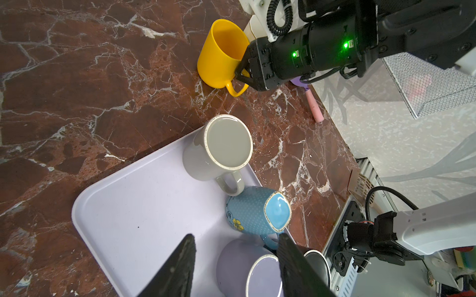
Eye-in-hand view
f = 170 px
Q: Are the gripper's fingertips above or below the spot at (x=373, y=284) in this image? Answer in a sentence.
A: The gripper's fingertips appear above the spot at (x=373, y=284) in the image.
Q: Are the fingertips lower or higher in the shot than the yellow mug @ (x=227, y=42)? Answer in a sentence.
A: In the shot, the fingertips appear lower than the yellow mug @ (x=227, y=42).
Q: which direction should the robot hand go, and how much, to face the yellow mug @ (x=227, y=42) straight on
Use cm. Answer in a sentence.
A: Aligning the claw with the yellow mug in the gripper's frame takes 1.6 cm left and 11.5 cm up.
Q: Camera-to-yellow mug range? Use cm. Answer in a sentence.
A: Seen from the camera, the yellow mug lies at a depth of 34.6 cm.
